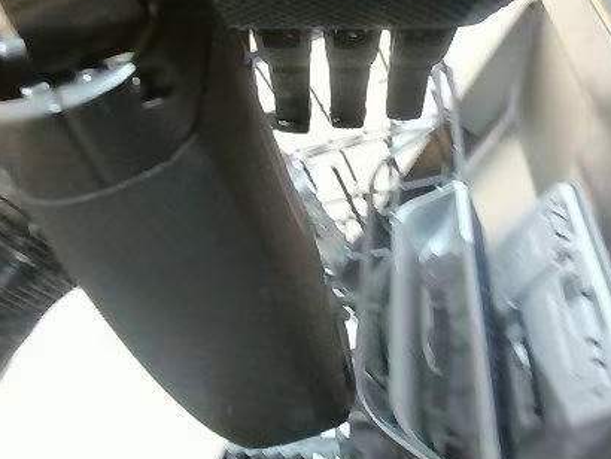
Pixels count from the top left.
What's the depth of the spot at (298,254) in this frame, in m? Approximately 0.079 meters.
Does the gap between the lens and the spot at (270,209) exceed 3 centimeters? Yep
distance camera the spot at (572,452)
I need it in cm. 20.9 centimeters or so.
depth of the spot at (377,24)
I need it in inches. About 2.7 inches from the camera.
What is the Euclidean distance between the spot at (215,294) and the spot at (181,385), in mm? The distance is about 25 millimeters.
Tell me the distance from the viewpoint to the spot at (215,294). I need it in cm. The depth is 6.9 centimeters.
